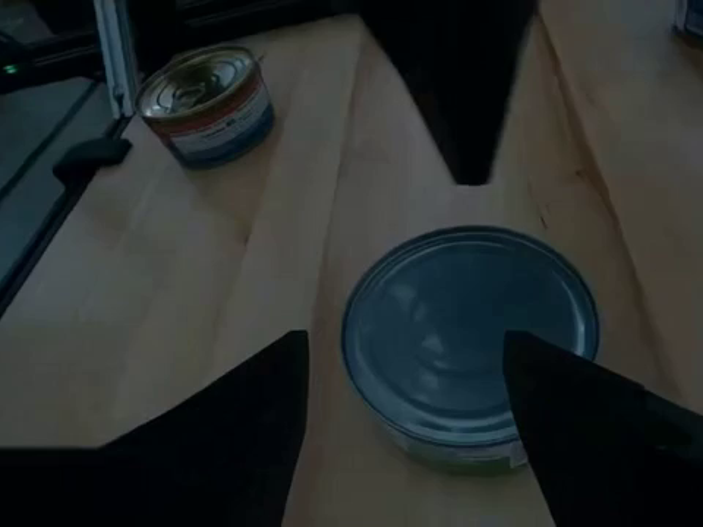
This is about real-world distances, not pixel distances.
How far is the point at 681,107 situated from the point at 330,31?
0.286m

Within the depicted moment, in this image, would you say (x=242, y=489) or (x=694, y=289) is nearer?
(x=242, y=489)

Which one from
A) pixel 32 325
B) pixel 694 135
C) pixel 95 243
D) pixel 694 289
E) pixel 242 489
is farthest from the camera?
pixel 95 243

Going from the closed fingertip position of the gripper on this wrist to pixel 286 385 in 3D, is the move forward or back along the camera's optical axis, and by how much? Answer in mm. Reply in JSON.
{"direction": "back", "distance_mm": 27}

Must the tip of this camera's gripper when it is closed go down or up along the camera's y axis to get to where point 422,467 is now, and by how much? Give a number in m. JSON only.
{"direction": "down", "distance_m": 0.052}

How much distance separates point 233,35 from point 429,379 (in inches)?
16.76

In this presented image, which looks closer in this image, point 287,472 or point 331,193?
point 287,472

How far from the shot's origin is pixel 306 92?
1.173ft

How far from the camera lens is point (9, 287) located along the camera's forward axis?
302 millimetres

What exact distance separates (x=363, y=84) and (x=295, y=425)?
300 millimetres

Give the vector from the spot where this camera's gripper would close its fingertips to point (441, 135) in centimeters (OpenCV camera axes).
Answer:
(1.4, -5.9, 3.8)

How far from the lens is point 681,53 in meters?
0.269

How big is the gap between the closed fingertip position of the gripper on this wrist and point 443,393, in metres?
0.045

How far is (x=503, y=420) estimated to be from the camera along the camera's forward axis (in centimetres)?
13.7

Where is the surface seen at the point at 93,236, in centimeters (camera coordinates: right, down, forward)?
(-16.7, -1.8, 31.1)

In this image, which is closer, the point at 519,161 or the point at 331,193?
the point at 519,161

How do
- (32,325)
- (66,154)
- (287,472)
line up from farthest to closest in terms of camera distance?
1. (66,154)
2. (32,325)
3. (287,472)

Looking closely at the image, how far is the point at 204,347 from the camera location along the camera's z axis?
22.6 cm

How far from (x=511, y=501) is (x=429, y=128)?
4.77 inches

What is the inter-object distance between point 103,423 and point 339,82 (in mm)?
269

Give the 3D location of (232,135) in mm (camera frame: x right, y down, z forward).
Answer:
(-77, -83, 310)

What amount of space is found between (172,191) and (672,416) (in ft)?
1.025

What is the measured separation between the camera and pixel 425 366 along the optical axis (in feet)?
0.498

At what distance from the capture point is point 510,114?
0.275 meters

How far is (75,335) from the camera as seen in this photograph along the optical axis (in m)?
0.255

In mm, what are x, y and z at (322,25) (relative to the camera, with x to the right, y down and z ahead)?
(-26, -215, 431)

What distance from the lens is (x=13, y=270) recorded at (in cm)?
31.1
